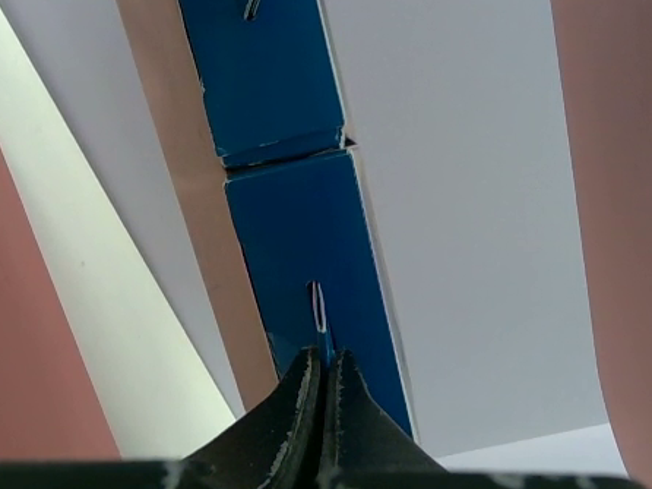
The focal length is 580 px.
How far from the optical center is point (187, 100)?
152 millimetres

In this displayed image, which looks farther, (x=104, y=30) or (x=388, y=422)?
(x=104, y=30)

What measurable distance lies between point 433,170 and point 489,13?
0.455 ft

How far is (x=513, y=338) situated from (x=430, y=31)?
36.7 cm

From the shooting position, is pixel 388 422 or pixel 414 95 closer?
pixel 388 422

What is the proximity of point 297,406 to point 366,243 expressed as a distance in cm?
6.0

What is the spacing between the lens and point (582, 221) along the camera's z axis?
0.330 meters

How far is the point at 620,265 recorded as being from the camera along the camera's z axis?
0.286 metres

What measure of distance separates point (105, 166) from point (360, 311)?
42.0 centimetres

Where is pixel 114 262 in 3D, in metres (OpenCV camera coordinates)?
(-0.182, 0.016, 0.504)

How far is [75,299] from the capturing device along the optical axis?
427 millimetres

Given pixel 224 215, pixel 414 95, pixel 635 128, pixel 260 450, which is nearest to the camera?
pixel 260 450

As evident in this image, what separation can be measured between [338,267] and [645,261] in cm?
17.7

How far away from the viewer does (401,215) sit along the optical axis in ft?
1.849

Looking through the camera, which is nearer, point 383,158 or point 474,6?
point 474,6

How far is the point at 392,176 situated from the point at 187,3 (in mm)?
406

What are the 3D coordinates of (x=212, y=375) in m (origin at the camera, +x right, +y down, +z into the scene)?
(-0.133, 0.154, 0.672)

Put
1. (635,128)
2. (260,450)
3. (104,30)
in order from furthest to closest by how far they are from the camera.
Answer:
(104,30)
(635,128)
(260,450)

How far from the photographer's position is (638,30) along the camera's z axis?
0.225 metres

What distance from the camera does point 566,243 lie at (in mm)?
587

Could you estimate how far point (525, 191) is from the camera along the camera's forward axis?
0.551 meters

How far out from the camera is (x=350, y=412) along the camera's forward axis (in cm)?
9.6

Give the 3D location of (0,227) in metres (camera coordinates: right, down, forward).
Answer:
(-0.177, -0.009, 0.321)
